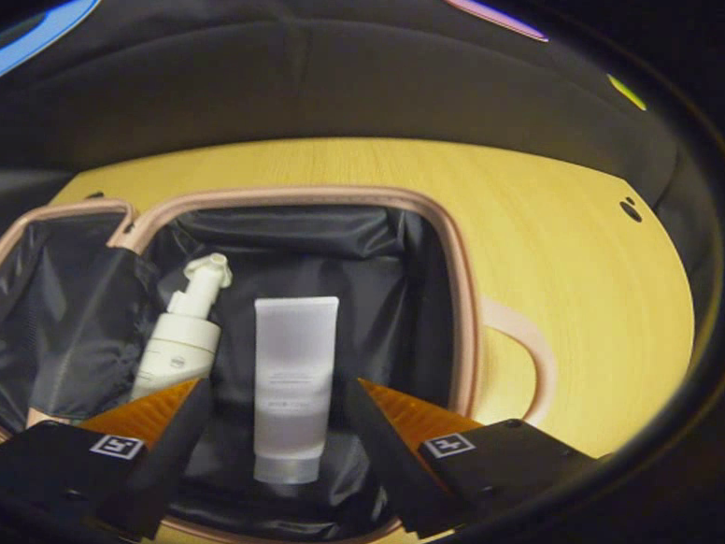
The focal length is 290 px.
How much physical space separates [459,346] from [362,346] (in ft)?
0.22

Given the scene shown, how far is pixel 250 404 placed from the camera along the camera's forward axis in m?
0.15

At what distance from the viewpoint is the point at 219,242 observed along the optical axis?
0.629 feet

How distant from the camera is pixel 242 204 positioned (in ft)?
0.60

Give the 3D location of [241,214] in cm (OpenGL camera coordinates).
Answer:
(-8.3, 4.8, -18.5)

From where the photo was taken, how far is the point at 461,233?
7.03 inches

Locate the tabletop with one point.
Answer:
(586,241)

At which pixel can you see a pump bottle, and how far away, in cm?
[179, 344], 13.5 cm

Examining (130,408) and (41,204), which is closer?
(130,408)

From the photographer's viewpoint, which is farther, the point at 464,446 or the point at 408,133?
the point at 408,133

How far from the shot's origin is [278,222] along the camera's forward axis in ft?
0.62

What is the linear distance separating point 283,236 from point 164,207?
0.304ft

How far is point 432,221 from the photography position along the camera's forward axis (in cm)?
19.3

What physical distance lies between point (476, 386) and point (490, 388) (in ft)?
0.23

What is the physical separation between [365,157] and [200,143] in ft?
0.82

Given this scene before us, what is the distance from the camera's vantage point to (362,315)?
0.19m

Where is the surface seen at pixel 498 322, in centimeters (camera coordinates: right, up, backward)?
(12.0, -4.3, -21.0)

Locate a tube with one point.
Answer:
(293,381)

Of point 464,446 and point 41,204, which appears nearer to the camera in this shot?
point 464,446

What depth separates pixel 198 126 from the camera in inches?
11.68

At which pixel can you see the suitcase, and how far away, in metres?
[464, 307], 0.152 metres
